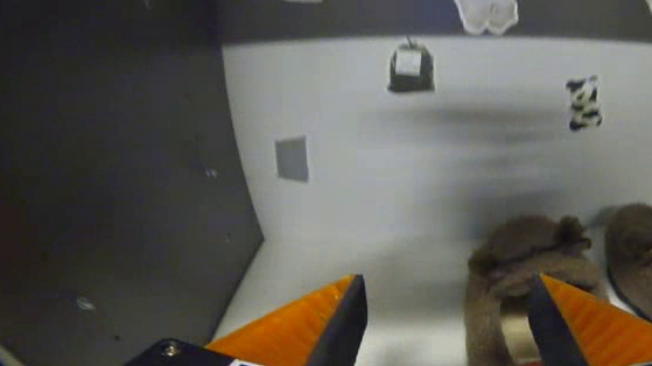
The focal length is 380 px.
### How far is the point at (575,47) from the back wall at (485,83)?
8.0 centimetres.

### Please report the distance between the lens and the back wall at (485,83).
24.8 centimetres.

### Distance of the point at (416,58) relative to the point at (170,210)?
20.7 centimetres.

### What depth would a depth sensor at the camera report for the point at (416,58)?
25.0 centimetres.

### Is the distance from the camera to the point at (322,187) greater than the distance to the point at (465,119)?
Yes.

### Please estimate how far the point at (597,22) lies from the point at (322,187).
27.4 centimetres.

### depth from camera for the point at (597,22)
20.0 centimetres.

